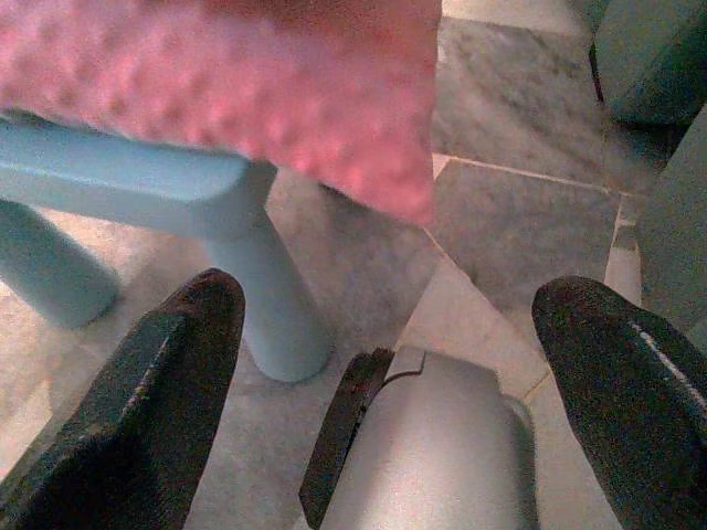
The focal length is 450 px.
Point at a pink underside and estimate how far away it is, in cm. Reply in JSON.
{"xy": [253, 84], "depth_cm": 18.6}
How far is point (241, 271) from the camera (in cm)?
31.4
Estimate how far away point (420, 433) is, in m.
0.146
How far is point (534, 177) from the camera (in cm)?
63.3
